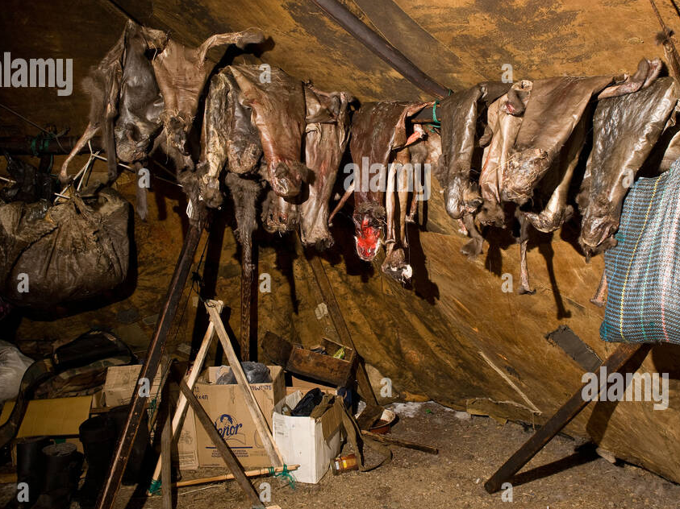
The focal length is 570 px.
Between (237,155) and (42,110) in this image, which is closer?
(237,155)

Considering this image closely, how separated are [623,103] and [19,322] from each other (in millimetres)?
5069

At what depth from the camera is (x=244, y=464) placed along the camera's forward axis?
431cm

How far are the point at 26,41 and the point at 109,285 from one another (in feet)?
5.84

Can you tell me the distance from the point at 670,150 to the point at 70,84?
3.89 m

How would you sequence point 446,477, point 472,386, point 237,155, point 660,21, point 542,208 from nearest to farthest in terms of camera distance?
point 660,21 → point 542,208 → point 237,155 → point 446,477 → point 472,386

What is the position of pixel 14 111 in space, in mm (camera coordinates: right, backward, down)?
(-2401, -4391, -1073)

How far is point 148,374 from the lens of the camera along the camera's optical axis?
11.3 feet

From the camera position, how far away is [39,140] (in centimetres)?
394

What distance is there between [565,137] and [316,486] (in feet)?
9.82

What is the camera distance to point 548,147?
2.18 metres

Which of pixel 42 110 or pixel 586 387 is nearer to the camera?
pixel 586 387

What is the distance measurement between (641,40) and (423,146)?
113cm

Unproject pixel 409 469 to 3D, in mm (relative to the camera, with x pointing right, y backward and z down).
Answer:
(514, -4218, 1553)

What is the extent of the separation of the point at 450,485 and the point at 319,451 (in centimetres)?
93

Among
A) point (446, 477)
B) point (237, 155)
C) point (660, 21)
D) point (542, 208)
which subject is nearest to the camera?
point (660, 21)

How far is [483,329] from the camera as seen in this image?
409 cm

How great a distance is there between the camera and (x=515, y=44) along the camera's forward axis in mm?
2419

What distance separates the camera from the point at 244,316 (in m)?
4.45

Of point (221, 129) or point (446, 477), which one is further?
point (446, 477)

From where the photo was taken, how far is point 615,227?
2220 millimetres

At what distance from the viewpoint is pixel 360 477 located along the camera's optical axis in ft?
13.7

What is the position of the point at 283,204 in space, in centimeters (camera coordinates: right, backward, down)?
(-30, -310, -28)
